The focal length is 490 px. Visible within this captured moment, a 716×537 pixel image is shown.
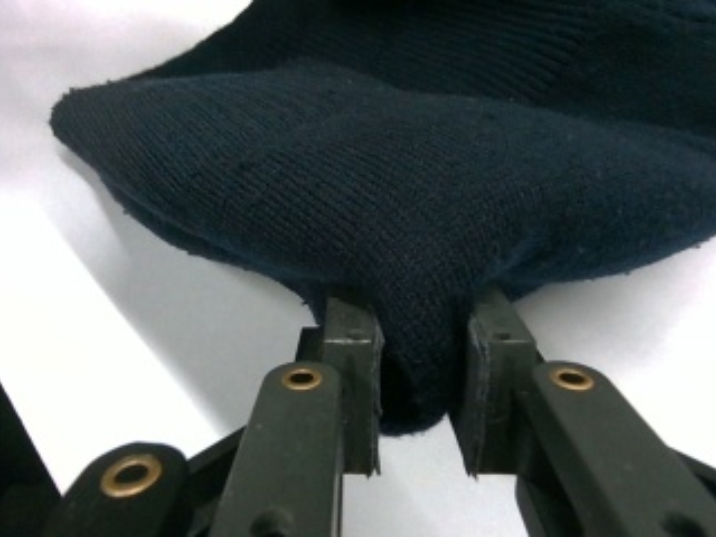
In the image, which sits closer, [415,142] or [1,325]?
[415,142]

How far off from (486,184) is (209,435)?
0.110m

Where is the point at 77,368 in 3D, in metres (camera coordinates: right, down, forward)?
(-0.090, 0.032, 0.156)

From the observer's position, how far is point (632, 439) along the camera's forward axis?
56 mm

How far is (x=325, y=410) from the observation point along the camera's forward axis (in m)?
0.063

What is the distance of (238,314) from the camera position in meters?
0.170

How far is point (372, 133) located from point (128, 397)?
11.1cm

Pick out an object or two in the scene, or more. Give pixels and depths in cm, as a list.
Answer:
- garment [450,168]: 9.7 cm

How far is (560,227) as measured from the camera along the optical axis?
0.098 meters

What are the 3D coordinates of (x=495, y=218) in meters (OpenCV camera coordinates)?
(0.026, -0.010, 0.092)

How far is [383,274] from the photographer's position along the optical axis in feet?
0.286

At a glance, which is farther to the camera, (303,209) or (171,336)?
(171,336)

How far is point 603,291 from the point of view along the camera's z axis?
0.617ft

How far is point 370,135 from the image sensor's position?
0.105 m

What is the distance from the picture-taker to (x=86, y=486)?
0.177 ft

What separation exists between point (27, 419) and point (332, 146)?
126 millimetres

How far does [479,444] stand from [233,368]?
0.334 ft

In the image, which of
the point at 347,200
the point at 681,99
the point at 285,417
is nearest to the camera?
the point at 285,417
